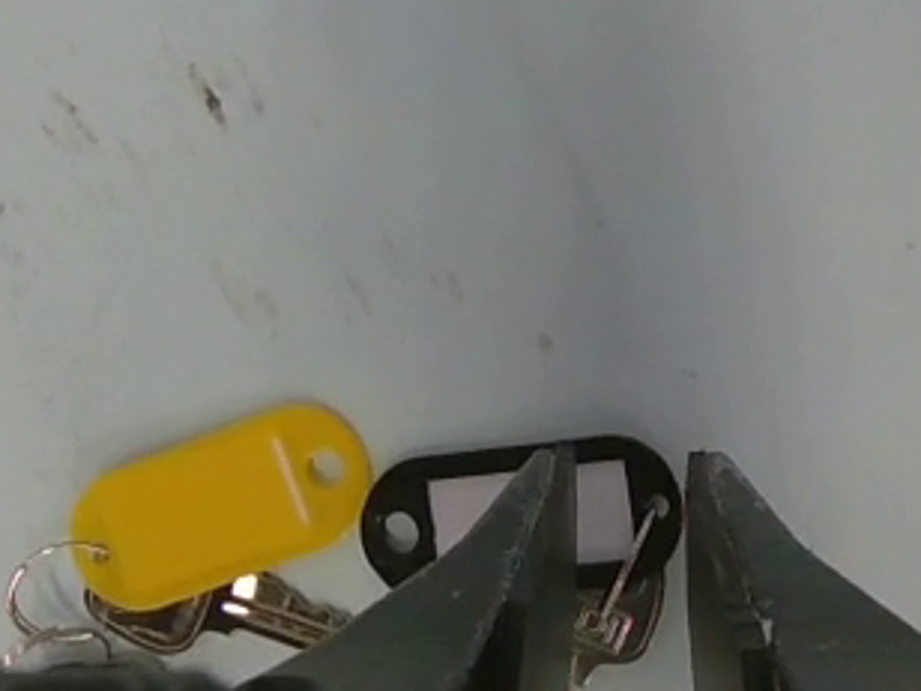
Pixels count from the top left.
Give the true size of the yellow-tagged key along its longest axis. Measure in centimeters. 5.0 cm
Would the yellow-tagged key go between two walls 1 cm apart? no
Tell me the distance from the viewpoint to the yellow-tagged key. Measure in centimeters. 18.9 cm
